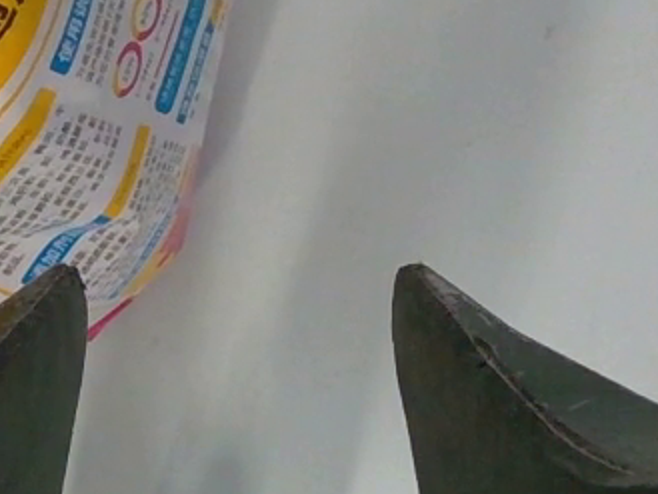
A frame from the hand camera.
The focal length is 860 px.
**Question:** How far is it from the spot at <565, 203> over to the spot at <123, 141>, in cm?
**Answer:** 27.4 cm

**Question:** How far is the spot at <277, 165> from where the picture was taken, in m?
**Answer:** 0.454 m

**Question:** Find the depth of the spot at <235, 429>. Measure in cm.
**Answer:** 45.9 cm

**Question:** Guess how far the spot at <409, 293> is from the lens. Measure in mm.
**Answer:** 139 mm

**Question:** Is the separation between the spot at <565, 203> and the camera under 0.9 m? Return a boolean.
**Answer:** true

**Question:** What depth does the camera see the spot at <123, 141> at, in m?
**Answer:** 0.271 m

